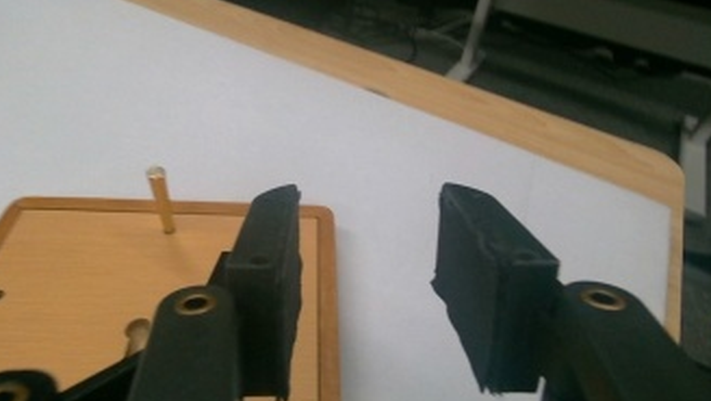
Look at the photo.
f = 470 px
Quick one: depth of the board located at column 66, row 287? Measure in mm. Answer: 204
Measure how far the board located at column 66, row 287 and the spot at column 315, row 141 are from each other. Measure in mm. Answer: 179
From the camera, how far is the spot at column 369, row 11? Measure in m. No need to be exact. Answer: 1.96
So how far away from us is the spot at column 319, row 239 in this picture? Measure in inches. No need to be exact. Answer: 9
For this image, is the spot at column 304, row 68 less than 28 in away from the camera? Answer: Yes.
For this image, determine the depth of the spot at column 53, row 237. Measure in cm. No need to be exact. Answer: 22
